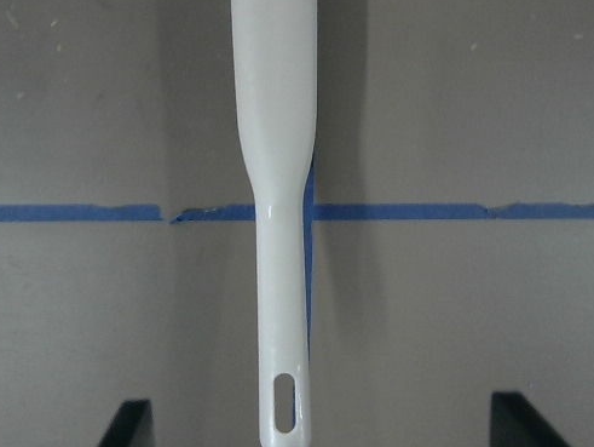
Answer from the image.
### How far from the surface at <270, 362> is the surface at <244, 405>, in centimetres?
10.5

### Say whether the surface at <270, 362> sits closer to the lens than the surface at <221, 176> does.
yes

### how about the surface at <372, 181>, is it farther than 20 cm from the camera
yes

